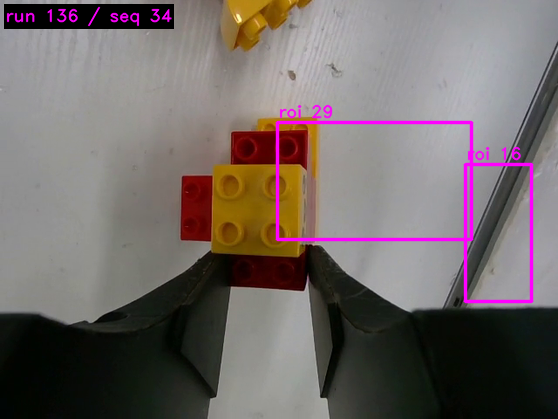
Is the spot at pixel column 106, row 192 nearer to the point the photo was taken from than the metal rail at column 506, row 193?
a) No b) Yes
b)
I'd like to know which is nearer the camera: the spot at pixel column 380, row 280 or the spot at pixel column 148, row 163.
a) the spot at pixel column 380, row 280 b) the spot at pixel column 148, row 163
b)
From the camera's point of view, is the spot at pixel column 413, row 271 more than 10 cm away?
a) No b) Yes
b)
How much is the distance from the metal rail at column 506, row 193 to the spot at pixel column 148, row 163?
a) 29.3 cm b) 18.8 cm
a)
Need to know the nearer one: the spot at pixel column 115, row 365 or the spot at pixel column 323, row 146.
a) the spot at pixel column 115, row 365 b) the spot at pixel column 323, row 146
a)
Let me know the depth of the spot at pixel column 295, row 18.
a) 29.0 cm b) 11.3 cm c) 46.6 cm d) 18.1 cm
d)
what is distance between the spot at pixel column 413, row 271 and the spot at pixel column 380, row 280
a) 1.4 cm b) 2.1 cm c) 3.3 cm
c)
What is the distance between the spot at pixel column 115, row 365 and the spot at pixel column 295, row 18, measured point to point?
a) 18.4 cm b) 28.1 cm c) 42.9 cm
a)
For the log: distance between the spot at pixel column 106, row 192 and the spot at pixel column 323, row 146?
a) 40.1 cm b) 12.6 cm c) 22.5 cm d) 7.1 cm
b)
